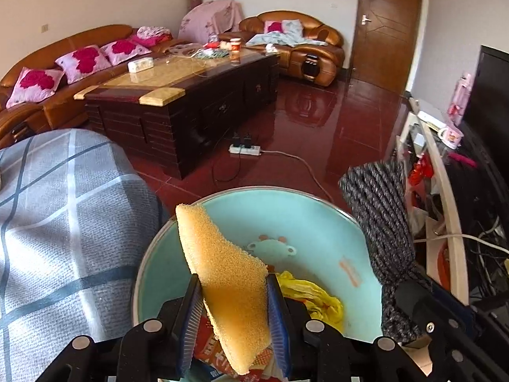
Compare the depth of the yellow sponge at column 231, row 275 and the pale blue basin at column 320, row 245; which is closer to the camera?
It's the yellow sponge.
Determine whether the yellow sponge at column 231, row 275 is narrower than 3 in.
Yes
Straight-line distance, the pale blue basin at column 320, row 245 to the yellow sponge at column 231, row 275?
They're about 0.174 m apart.
